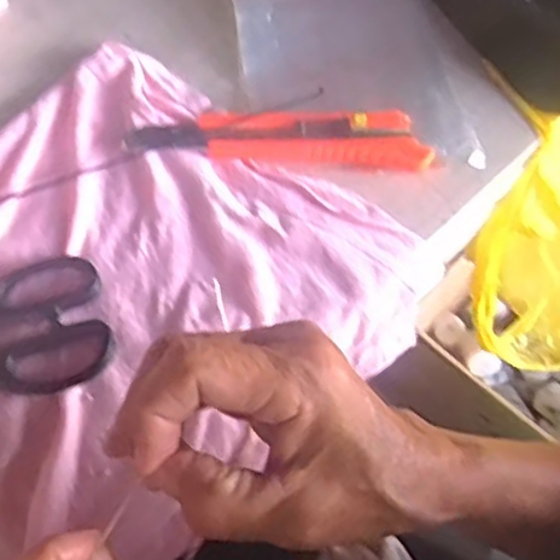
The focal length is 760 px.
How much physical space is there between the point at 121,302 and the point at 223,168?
98 mm

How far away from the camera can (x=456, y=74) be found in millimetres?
471

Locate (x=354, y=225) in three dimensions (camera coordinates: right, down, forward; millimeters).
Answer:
(40, -31, 415)

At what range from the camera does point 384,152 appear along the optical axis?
424mm

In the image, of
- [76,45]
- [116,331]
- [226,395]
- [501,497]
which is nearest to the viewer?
[226,395]

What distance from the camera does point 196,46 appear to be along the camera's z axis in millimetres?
477

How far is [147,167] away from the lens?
420 millimetres

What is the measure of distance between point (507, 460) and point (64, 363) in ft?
0.66

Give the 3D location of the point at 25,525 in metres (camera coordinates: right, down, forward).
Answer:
(-0.110, 0.105, 0.335)

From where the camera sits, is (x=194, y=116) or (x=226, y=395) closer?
(x=226, y=395)

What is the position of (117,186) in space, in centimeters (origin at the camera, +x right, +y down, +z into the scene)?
(-9.1, -5.3, 41.6)

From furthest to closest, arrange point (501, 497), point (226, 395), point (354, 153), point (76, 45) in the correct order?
1. point (76, 45)
2. point (354, 153)
3. point (501, 497)
4. point (226, 395)

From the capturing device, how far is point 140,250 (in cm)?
40.0

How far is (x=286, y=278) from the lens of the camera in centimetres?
39.9

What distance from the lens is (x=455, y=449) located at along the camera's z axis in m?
0.30

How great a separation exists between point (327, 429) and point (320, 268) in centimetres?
15.9

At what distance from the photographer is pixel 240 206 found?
0.41 metres

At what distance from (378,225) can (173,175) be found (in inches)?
4.61

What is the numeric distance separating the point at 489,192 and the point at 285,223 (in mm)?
126

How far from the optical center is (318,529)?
256 mm

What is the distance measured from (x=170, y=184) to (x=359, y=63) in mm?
150

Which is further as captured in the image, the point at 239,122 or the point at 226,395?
the point at 239,122

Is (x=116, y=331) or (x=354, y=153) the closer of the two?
(x=116, y=331)
